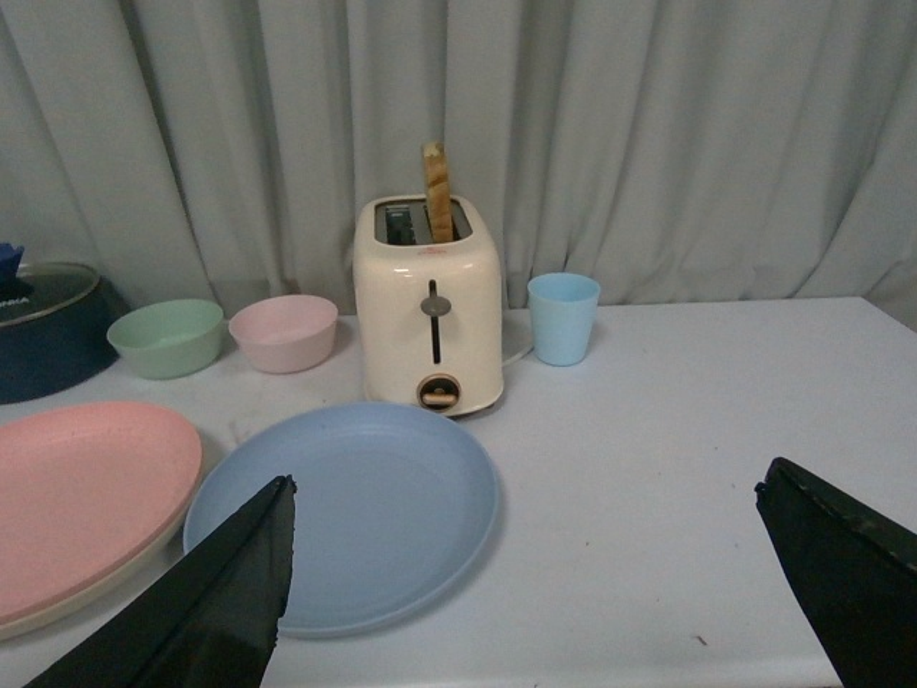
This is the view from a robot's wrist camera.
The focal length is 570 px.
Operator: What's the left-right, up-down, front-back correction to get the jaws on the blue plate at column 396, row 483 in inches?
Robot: 2.4 inches to the left, then 10.3 inches down, then 11.0 inches forward
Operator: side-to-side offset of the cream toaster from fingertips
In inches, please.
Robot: 1.4 inches to the left
